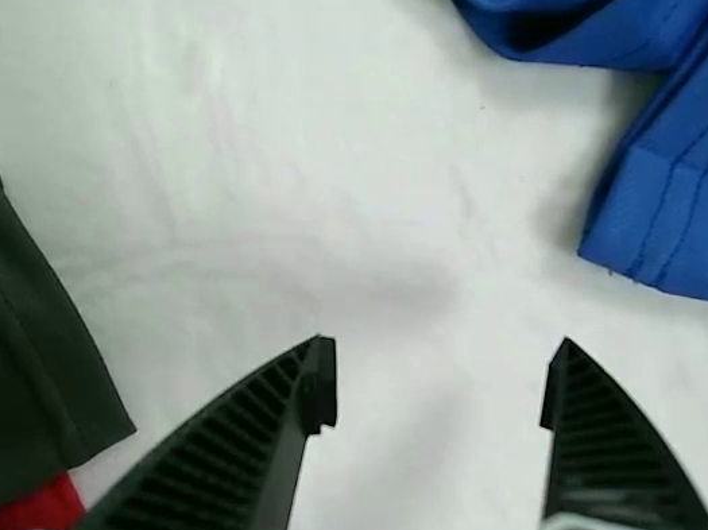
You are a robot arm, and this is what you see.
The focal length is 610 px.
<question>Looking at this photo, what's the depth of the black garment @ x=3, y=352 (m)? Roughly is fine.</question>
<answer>0.16 meters</answer>
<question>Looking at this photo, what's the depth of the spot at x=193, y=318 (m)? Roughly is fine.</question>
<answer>0.17 meters</answer>
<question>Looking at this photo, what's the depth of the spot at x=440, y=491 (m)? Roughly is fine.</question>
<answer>0.16 meters</answer>
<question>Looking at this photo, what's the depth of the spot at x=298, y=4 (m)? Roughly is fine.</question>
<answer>0.16 meters</answer>
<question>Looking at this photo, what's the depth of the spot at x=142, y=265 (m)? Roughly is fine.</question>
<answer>0.17 meters</answer>
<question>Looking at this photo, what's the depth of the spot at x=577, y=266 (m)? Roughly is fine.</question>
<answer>0.15 meters</answer>
